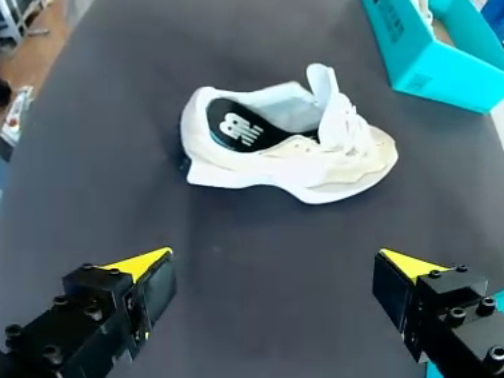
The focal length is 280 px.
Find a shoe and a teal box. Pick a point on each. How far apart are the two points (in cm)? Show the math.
Shoe: pixel (300, 140), depth ≈ 27.3 cm
Teal box: pixel (472, 76), depth ≈ 43.7 cm
Gap across the image ≈ 38.5 cm
Depth gap = 43.7 - 27.3 = 16.4 cm
Total distance = √(gap across the image² + depth gap²) = √(38.5² + 16.4²) = 41.8 cm
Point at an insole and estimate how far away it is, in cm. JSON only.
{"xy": [244, 131], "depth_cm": 31.6}
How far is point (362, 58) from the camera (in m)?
0.521
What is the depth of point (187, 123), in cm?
27.8
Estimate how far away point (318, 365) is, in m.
0.271
